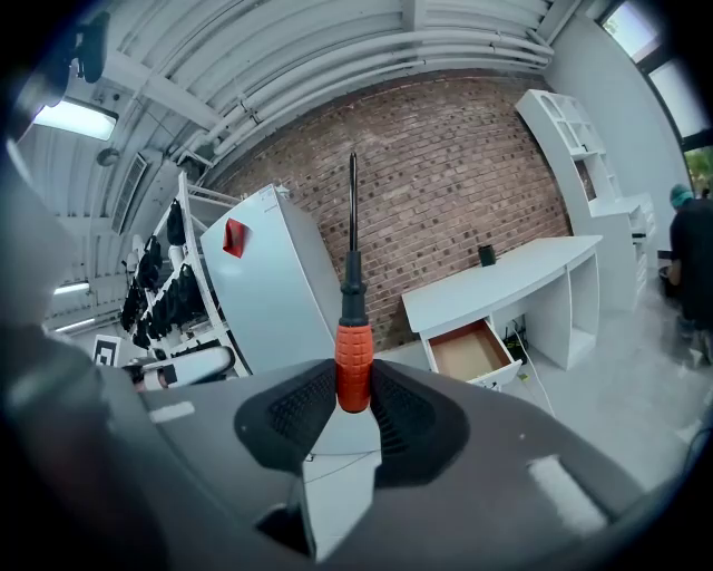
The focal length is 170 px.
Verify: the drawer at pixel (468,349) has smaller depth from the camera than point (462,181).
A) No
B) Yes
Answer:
B)
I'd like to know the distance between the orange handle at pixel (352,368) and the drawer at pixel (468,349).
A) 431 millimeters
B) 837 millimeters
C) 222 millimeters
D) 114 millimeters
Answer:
B)
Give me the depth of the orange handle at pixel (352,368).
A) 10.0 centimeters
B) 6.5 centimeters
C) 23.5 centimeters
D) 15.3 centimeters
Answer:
A)
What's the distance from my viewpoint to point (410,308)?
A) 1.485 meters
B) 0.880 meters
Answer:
B)
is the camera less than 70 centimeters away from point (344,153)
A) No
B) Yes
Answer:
A)
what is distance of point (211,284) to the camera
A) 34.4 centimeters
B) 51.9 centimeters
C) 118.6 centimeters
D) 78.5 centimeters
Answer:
D)
